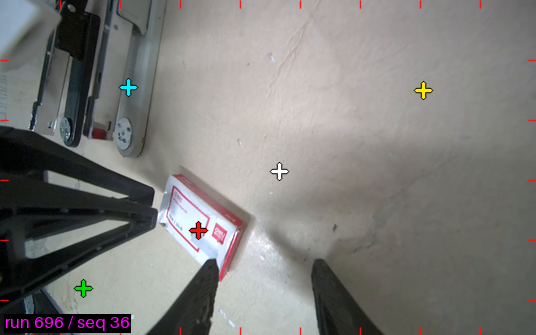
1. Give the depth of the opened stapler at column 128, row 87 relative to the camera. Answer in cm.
17.0cm.
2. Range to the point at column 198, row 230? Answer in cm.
12.9cm.
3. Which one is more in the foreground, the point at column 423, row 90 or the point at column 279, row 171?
The point at column 423, row 90.
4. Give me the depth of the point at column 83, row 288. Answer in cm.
24.0cm.
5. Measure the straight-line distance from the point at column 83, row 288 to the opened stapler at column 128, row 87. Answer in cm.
24.9cm.
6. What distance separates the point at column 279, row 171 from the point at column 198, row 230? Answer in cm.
6.8cm.
